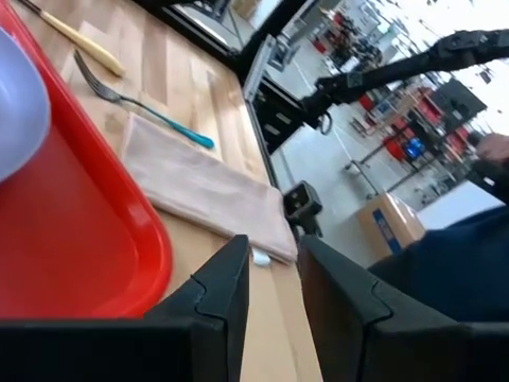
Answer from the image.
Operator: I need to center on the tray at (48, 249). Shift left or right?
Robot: left
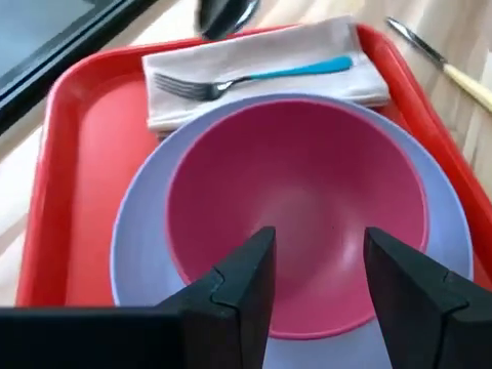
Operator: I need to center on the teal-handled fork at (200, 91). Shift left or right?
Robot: left
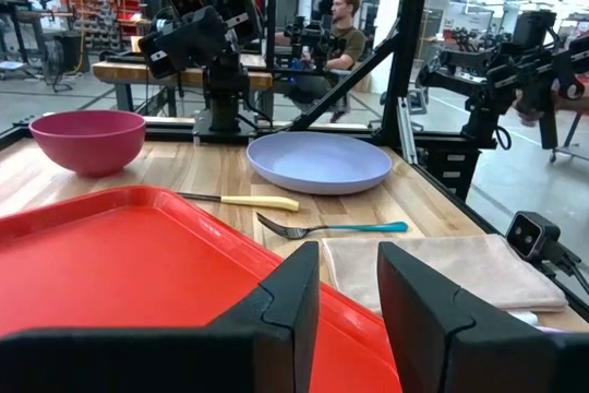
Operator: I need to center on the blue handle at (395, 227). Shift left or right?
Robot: right
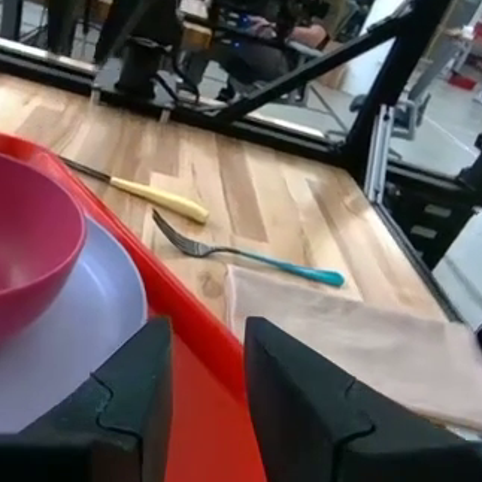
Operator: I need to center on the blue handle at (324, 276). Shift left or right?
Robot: right
